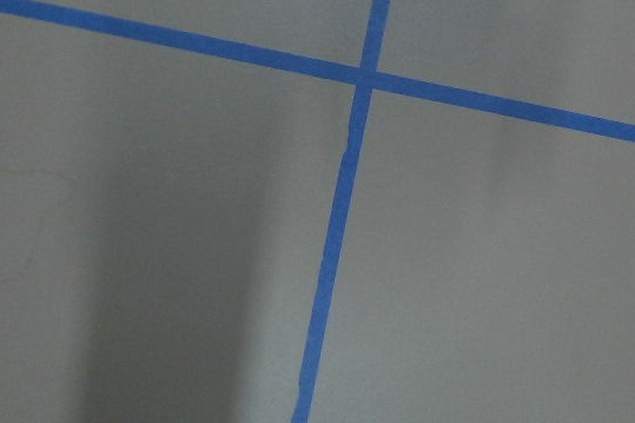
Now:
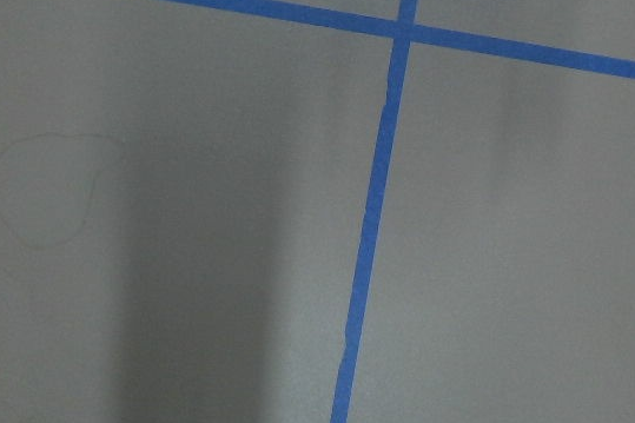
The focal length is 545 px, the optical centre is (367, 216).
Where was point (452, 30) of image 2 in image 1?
[415, 78]
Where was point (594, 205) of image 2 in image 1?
[552, 257]
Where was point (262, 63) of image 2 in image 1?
[221, 104]
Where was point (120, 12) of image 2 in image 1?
[77, 47]
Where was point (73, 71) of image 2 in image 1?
[26, 105]
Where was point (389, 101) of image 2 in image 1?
[349, 147]
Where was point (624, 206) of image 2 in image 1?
[583, 259]
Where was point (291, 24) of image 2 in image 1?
[253, 66]
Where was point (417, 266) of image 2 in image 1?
[374, 315]
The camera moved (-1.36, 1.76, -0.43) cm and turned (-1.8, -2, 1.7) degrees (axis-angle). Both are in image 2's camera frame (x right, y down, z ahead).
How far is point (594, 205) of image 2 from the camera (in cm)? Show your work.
In image 1: (552, 257)
Lens distortion: small
Without the rotation = (552, 257) rotated by (1.8, 2, -1.7) degrees = (574, 234)
Disparity in y = 234 - 205 = 29 px
Pixels from centre = 234 - 216 = 18 px
Depth = (focal length × move down - pixels from centre × move ahead) / disparity = (545 × 1.76 - 18 × (-0.43)) / 29 = (959.2 - (-7.74)) / 29 = 966.94 / 29 = 33.3 cm
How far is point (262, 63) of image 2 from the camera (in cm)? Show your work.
In image 1: (221, 104)
Lens distortion: small
Without the rotation = (221, 104) rotated by (1.8, 2, -1.7) degrees = (237, 91)
Disparity in y = 91 - 63 = 28 px
Pixels from centre = 91 - 216 = -125 px
Depth = (focal length × move down - pixels from centre × move ahead) / disparity = (545 × 1.76 - (-125) × (-0.43)) / 28 = (959.2 - 53.75) / 28 = 905.45 / 28 = 32.3 cm
